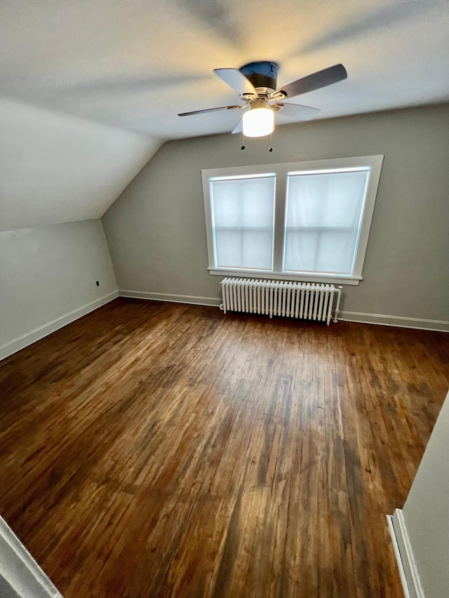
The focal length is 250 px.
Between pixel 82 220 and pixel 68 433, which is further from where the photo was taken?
pixel 82 220

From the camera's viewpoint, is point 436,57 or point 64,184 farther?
point 64,184

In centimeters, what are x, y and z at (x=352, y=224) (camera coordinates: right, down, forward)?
(161, -93, 318)

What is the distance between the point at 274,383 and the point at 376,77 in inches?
103

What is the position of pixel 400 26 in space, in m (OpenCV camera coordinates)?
(0.86, -1.34, 1.24)

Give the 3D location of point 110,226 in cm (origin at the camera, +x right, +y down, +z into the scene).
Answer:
(-195, -125, 433)

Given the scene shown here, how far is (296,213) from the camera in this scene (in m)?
3.34

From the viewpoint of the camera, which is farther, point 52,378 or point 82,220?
point 82,220

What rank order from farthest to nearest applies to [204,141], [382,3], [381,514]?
[204,141] → [381,514] → [382,3]

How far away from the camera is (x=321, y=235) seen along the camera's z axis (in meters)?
3.34

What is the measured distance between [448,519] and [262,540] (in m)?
0.93

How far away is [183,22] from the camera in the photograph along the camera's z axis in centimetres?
117

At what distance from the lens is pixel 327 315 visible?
11.5ft

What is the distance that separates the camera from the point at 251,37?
131cm

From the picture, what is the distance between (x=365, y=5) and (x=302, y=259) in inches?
102

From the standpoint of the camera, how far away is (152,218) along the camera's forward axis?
4012 mm

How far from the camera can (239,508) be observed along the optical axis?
1.58 m

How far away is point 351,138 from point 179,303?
10.9ft

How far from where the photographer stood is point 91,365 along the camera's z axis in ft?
9.70

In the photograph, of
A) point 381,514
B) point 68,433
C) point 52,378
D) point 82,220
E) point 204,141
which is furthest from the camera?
point 82,220

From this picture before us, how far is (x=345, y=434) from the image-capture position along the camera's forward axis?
6.61 feet

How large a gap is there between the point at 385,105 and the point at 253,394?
3.07 metres

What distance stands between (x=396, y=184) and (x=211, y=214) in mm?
2295
